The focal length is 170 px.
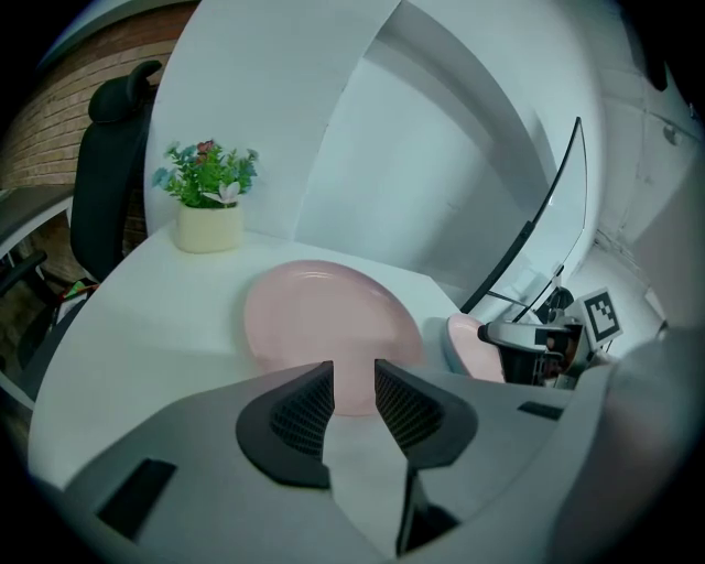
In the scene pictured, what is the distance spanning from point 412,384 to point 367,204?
1.921 feet

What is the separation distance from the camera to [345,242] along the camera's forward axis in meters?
0.635

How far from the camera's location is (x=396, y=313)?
11.53 inches

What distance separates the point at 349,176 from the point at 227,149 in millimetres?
358

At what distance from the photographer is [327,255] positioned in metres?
0.406

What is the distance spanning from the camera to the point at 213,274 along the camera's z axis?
0.205m

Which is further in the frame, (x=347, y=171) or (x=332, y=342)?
(x=347, y=171)

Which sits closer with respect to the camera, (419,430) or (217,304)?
(419,430)

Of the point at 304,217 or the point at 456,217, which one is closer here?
the point at 304,217

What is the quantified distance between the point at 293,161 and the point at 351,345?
35.5cm

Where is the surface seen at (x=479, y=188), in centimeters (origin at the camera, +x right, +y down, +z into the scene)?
(58.3, -43.1, 61.3)

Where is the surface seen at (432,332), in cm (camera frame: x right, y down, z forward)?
(16.3, 11.0, 32.6)

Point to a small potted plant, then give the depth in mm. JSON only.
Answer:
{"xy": [210, 204], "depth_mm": 198}

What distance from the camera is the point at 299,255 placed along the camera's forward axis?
351mm

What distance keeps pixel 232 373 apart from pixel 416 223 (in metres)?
0.734

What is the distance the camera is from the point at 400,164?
1.619 feet

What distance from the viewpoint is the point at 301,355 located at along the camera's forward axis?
17.7 cm

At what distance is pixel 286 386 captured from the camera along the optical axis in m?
0.071
